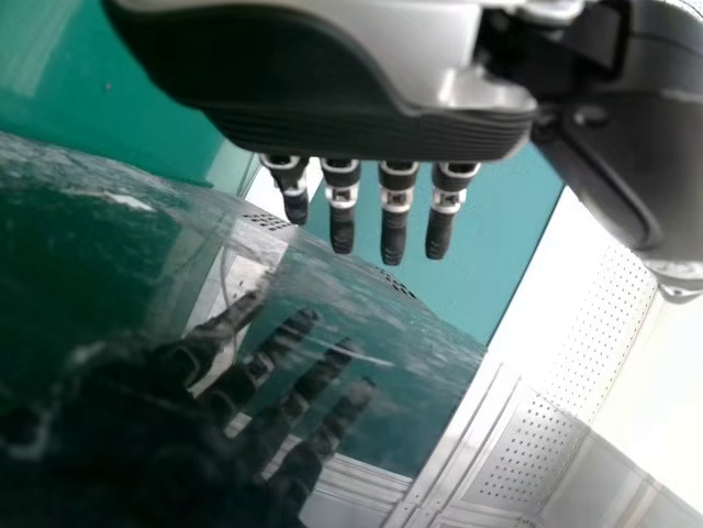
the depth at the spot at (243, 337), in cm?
Somewhere near 8.8 centimeters.

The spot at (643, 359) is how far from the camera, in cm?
72.7 centimeters from the camera.

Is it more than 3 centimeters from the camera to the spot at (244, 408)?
Yes

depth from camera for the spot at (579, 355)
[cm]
Its depth is about 74.2 centimeters.

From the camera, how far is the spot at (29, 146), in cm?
The depth is 14.8 centimeters.

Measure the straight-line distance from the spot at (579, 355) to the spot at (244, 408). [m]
About 0.823 meters apart.

